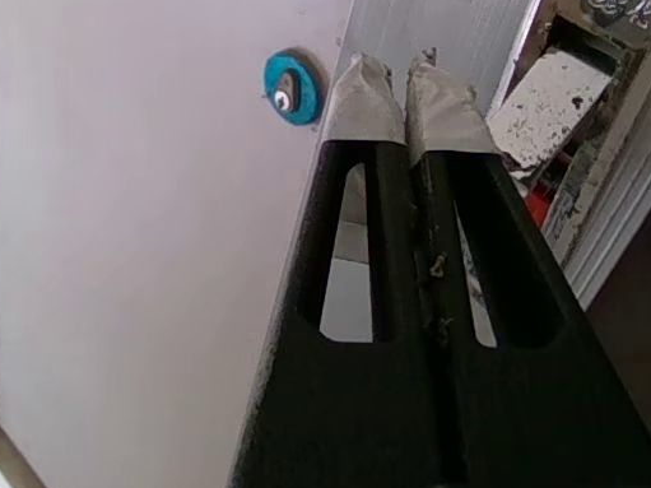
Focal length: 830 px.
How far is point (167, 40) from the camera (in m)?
0.64
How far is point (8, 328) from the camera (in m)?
1.10
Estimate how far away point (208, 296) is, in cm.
70.9
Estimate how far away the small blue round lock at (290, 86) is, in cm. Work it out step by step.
Actual span ~ 5.2 cm
Edge pixels: (274, 54), (309, 123)
Span in the image = sqrt((309 - 274)**2 + (123 - 54)**2) = 77 px
Distance = focal length * actual span / span in the image = 830 * 5.2 / 77 = 56.1 cm
